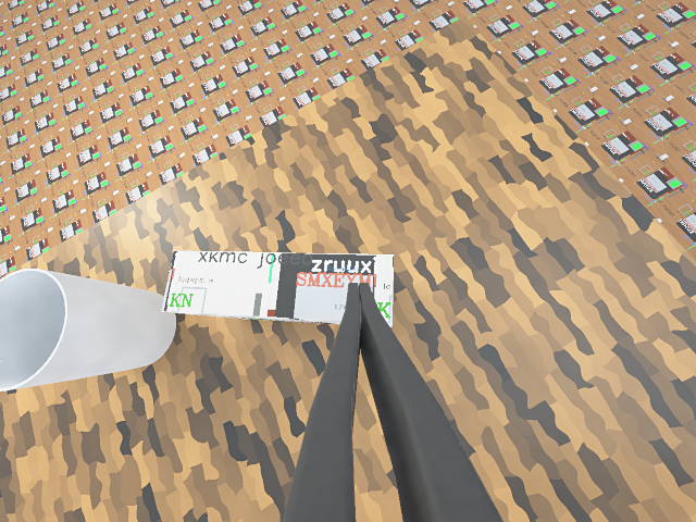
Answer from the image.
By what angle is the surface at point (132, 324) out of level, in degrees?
88
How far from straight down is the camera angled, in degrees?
16
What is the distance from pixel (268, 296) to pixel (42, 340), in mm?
264
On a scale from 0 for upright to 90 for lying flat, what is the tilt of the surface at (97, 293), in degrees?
1
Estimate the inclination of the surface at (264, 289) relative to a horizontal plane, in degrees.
0
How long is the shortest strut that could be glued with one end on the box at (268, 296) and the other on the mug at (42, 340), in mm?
78
